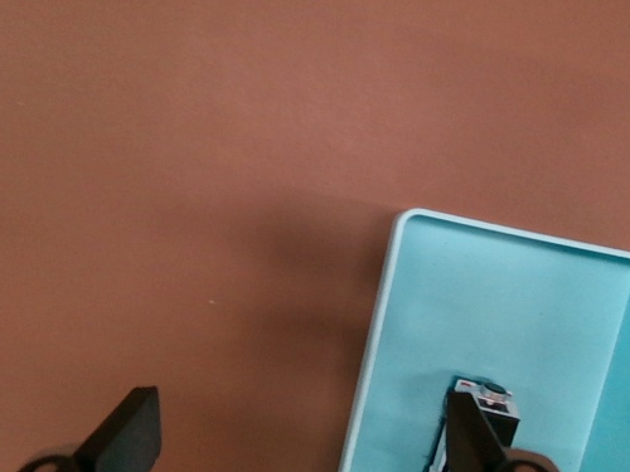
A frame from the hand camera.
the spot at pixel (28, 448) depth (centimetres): 47
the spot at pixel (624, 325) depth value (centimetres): 42
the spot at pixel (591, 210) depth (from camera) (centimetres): 41
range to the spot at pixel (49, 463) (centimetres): 11
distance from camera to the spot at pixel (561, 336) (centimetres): 43
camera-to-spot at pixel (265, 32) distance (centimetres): 40
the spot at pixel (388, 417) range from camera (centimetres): 45
